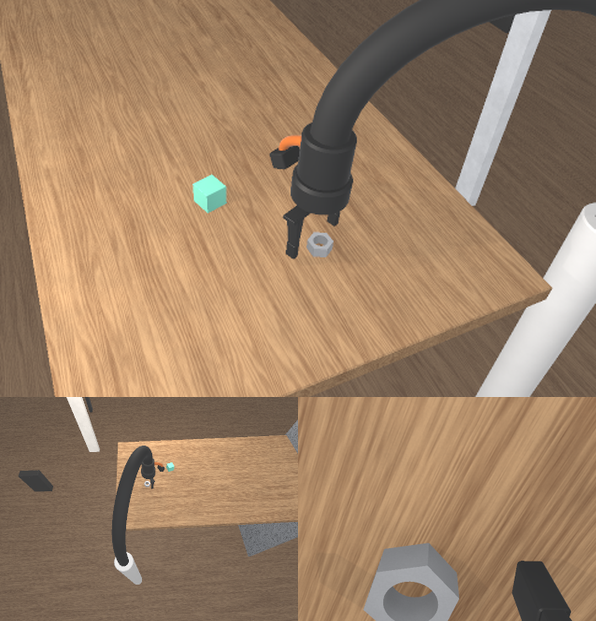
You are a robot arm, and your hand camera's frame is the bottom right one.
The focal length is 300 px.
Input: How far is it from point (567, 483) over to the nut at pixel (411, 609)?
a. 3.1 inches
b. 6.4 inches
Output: a
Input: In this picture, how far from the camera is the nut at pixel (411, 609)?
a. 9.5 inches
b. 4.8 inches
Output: b
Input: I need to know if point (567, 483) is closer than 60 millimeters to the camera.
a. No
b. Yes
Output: a
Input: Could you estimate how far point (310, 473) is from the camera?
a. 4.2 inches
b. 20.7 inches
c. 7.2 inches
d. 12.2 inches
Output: a
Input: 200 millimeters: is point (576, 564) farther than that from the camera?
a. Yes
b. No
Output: b
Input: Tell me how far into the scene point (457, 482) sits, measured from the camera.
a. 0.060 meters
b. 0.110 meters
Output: b
